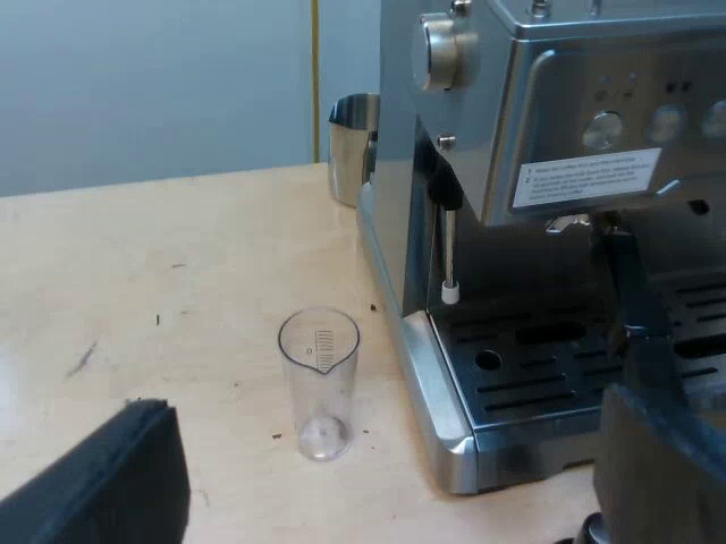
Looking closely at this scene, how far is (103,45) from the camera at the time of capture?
3.209 feet

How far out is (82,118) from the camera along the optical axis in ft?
3.39

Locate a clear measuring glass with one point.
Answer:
(320,383)

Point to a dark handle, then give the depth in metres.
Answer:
(633, 300), 0.339 metres

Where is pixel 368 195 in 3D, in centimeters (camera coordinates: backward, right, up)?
(-63.6, -0.4, 8.7)

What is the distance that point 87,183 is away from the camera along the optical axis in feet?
3.61

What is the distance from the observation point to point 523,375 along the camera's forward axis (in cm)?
48.7

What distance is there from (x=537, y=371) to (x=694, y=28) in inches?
10.39

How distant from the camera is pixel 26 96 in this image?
988mm

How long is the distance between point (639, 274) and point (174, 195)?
0.51 metres

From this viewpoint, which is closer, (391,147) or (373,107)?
(391,147)

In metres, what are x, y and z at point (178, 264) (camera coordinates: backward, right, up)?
(-0.646, -0.181, 0.023)

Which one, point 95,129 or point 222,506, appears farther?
point 95,129

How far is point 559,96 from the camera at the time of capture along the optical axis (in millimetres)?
293

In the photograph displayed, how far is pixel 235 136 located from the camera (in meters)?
1.14

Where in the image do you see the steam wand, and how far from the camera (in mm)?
(449, 244), 472 mm

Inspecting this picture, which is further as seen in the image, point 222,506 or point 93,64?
point 93,64

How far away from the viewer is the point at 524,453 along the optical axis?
1.493ft

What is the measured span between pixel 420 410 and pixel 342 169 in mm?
297

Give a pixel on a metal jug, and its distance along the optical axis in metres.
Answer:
[353,145], 0.669 metres

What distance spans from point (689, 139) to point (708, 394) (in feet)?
0.74
